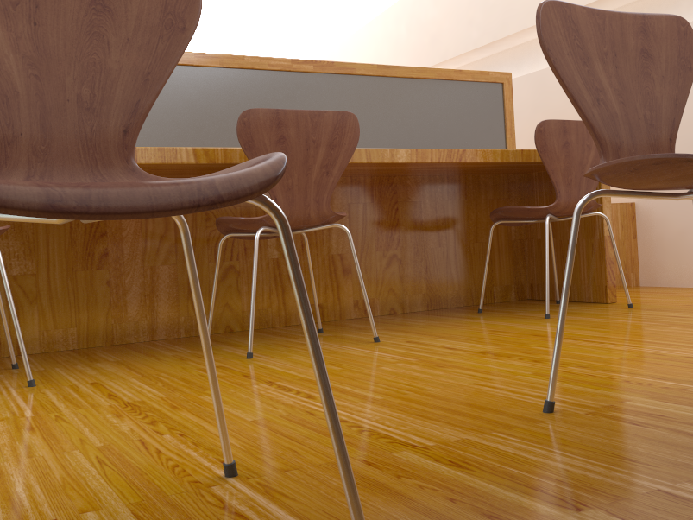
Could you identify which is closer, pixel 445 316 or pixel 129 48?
pixel 129 48

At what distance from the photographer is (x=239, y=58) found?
2.83m

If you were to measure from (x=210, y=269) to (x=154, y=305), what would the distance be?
0.77 feet

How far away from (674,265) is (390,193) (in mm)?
1516

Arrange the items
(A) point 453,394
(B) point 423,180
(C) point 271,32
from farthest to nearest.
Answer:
(C) point 271,32 → (B) point 423,180 → (A) point 453,394

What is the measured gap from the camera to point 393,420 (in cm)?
129

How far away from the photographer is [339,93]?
9.99ft

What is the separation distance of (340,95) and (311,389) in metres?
1.72

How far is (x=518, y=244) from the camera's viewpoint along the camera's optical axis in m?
3.43

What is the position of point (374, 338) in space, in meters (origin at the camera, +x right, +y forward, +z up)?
(0.08, 2.28, -0.23)

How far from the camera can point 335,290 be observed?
2.97 m

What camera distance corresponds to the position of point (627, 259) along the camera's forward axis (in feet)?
12.5

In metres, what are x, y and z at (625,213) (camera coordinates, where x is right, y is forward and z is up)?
(1.37, 3.82, 0.23)

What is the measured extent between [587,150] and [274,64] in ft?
3.92

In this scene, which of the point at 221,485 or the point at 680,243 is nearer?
the point at 221,485

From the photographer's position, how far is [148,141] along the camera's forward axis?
266cm

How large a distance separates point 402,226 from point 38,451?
2112mm

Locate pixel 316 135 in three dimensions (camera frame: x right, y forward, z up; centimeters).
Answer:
(-9, 219, 36)

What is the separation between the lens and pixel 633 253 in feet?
12.6

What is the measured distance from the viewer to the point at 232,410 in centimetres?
143

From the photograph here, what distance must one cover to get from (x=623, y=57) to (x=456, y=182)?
189 centimetres

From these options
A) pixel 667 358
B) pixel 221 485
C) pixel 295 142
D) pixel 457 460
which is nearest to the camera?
pixel 221 485

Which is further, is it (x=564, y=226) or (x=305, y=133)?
(x=564, y=226)
